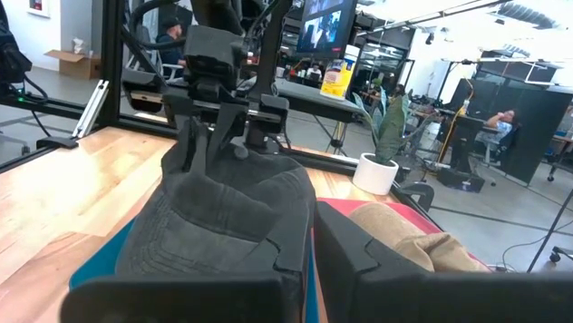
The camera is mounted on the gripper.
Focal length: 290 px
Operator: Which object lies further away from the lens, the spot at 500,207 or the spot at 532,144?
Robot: The spot at 532,144.
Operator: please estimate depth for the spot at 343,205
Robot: 0.5 metres.
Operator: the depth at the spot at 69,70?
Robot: 4.5 metres.
